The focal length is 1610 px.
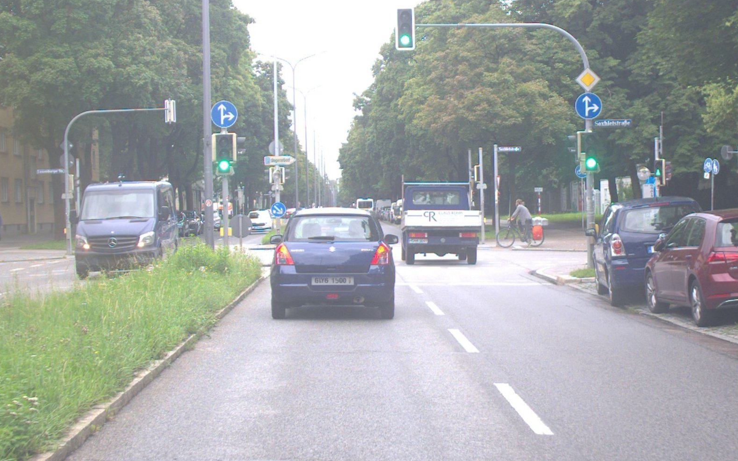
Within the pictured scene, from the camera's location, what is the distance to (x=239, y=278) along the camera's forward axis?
25.3m

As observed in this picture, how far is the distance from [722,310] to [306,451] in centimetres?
1129

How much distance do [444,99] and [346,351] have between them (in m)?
54.3

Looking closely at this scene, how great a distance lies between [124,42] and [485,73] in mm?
15691

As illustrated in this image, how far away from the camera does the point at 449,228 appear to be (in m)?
41.6

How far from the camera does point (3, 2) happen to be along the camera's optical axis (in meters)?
68.6

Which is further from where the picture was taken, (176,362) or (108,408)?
(176,362)

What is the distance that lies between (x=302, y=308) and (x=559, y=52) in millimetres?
53221

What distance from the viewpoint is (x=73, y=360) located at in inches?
441

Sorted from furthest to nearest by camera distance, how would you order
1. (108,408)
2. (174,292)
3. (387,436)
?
(174,292), (108,408), (387,436)

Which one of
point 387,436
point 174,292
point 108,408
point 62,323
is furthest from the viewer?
point 174,292

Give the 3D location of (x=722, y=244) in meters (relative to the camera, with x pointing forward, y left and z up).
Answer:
(20.23, -4.44, -0.18)

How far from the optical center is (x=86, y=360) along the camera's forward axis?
1125 centimetres

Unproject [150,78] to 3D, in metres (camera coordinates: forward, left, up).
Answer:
(68.26, 9.28, 6.44)

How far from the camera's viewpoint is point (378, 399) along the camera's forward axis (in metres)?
12.7

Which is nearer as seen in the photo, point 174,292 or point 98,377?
point 98,377

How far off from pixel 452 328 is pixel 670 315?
13.9 feet

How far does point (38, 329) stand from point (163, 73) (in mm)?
56806

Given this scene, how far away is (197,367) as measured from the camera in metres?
15.0

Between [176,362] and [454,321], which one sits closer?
[176,362]

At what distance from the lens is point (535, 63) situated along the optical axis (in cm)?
7195

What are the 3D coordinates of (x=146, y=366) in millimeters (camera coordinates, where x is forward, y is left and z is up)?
(13172, 1822, -1110)

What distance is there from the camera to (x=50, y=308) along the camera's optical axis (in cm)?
1342
